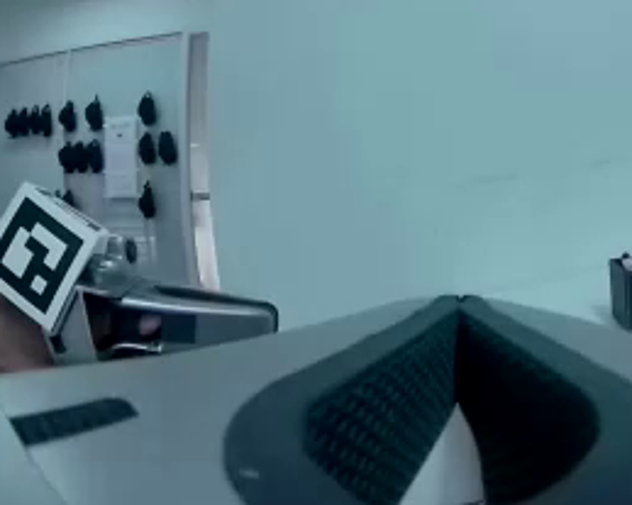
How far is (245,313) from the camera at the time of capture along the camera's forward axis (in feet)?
0.963

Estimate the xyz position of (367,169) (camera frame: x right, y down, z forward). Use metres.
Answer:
(0.114, -0.190, 0.857)

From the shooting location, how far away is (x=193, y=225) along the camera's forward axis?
2.838 metres

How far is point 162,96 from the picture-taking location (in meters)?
2.777

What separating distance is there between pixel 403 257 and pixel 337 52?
523mm

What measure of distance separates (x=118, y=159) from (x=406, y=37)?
2.841 m

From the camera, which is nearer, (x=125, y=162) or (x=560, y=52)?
(x=560, y=52)

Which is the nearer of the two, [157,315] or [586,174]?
[157,315]

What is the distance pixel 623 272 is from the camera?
1.567 ft

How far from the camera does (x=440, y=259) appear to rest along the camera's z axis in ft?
2.836

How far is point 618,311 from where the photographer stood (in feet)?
1.718

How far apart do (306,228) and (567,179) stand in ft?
2.163

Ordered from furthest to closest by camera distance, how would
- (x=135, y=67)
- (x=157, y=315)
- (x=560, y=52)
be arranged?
(x=135, y=67)
(x=560, y=52)
(x=157, y=315)

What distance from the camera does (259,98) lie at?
878mm

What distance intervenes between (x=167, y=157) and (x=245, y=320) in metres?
2.838

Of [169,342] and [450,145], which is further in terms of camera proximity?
[450,145]

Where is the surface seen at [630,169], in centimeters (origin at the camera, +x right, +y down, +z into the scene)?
(80.6, -16.8, 71.6)

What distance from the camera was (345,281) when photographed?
0.921 metres

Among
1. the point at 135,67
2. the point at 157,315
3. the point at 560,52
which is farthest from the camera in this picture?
the point at 135,67

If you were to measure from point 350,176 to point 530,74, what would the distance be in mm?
526

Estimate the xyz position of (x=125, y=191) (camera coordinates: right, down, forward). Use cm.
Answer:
(-150.7, -39.7, 299.0)

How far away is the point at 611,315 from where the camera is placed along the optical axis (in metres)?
0.559

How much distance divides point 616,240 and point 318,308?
0.783 metres
